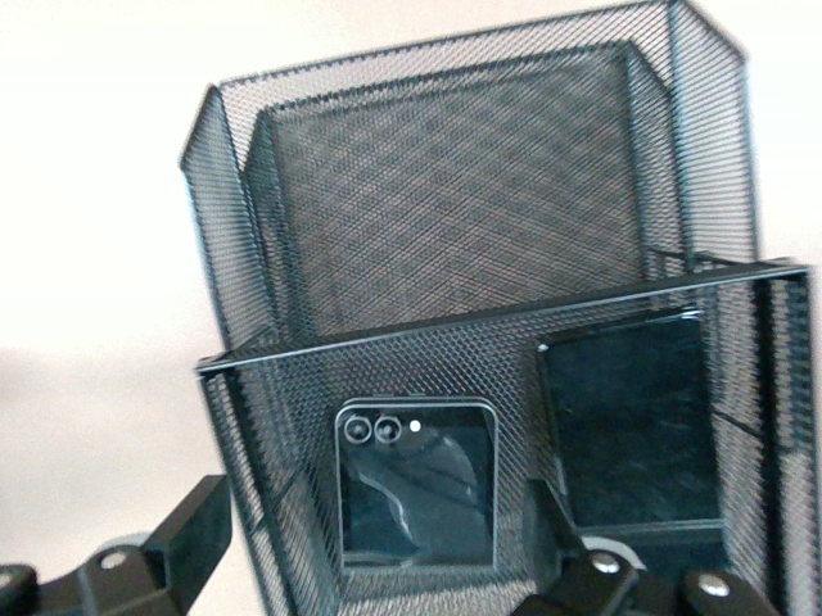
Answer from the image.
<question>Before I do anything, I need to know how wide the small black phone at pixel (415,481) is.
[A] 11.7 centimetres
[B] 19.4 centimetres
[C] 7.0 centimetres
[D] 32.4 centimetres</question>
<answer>C</answer>
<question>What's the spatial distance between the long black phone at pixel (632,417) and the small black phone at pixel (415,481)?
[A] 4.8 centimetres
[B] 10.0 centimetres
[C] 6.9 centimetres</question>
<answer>B</answer>
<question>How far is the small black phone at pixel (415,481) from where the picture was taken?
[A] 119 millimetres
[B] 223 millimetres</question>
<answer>B</answer>
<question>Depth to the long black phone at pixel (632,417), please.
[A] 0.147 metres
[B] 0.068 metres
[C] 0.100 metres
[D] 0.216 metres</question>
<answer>D</answer>
